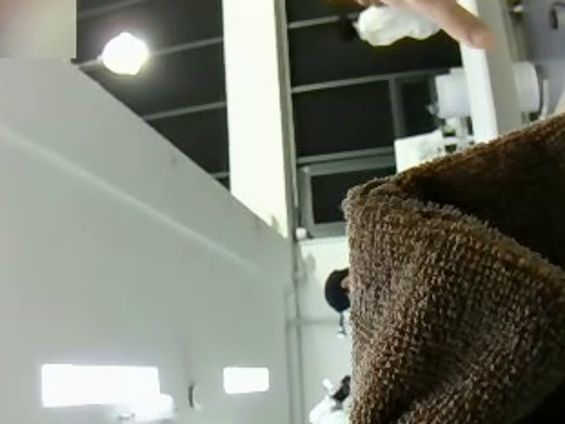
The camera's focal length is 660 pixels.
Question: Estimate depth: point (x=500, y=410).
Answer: I'd say 109 millimeters.

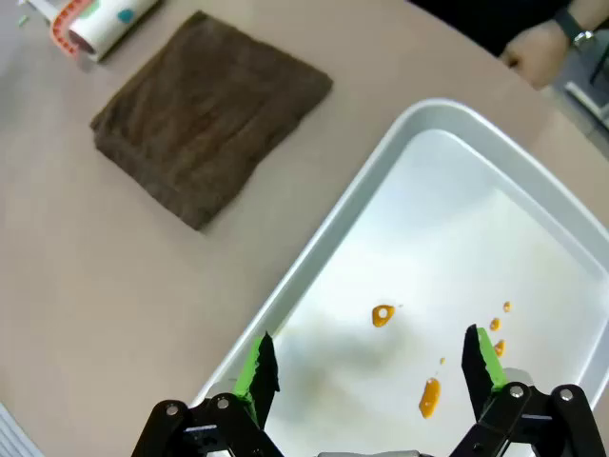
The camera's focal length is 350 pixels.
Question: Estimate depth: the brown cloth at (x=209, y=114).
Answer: I'd say 257 millimeters.

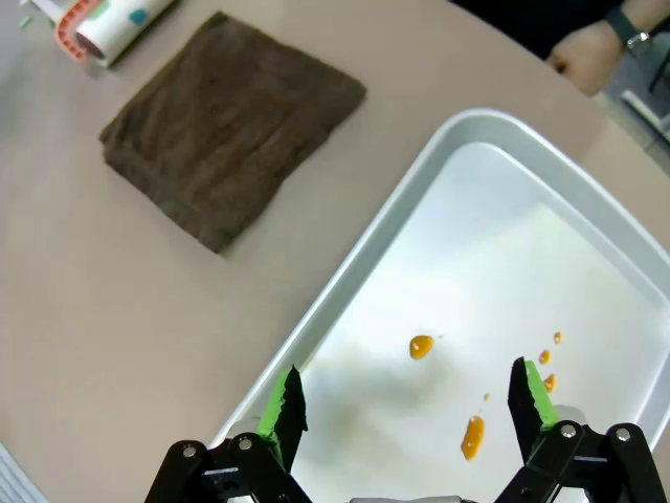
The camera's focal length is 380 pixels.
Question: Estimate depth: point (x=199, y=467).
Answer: I'd say 87 millimeters.

